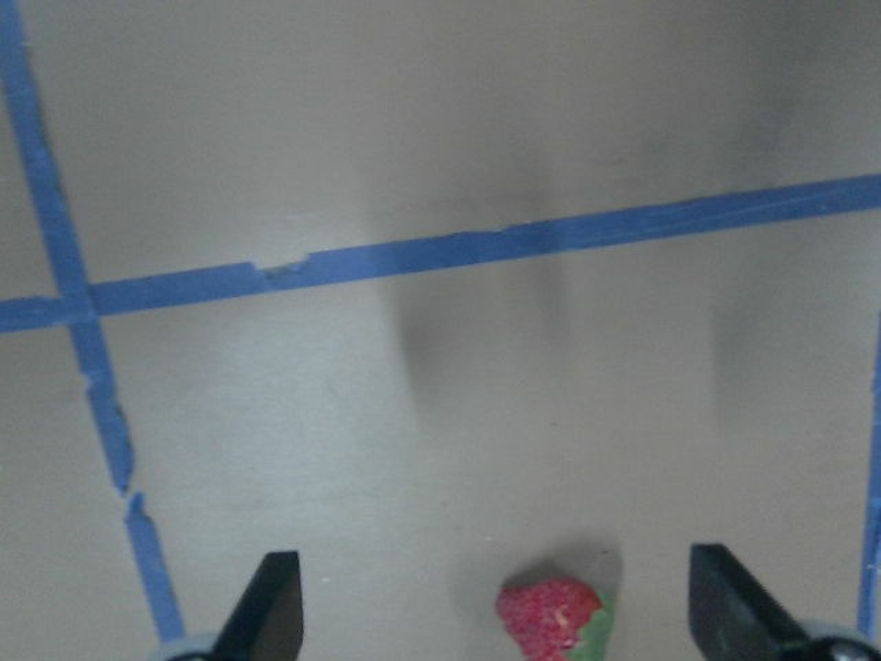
Pointing the fingers straight at the strawberry seen at column 558, row 620 calls for a shift of 0.02m right and 0.03m down.
Projected onto the approach axis, the distance from the fingertips to the strawberry seen at column 558, row 620 comes to 0.03m.
